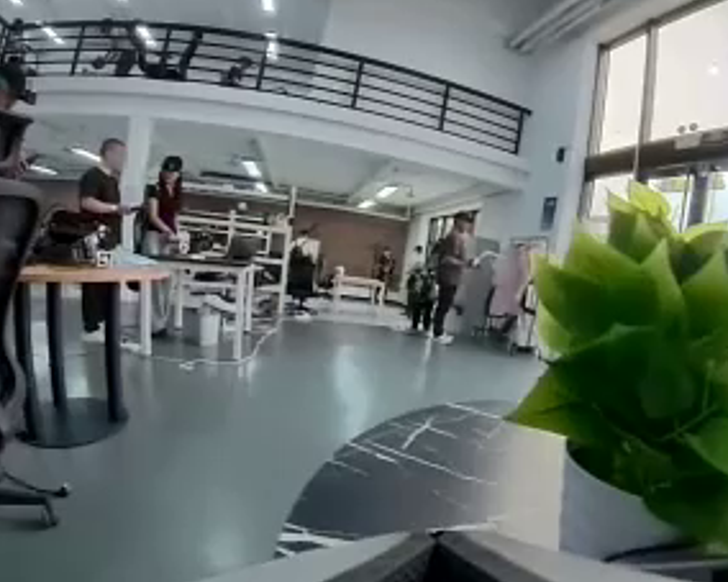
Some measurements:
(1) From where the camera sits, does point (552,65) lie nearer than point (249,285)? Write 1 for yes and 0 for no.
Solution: 0
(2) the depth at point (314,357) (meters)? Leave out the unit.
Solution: 3.40
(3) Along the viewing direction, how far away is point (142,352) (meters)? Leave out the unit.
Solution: 2.89
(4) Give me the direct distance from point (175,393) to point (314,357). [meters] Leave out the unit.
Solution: 1.36
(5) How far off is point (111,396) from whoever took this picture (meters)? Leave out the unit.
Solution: 1.76
